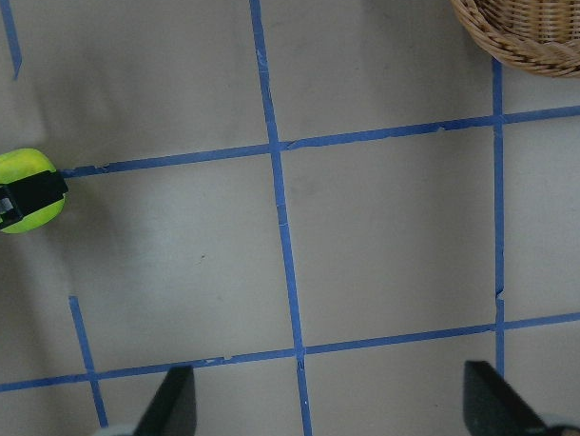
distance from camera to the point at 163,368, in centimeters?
52.2 cm
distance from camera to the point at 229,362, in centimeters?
52.2 cm
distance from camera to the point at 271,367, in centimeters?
52.5 cm
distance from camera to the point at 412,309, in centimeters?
51.1 cm
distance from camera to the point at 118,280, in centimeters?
49.4 cm
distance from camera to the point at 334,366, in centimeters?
52.7 cm
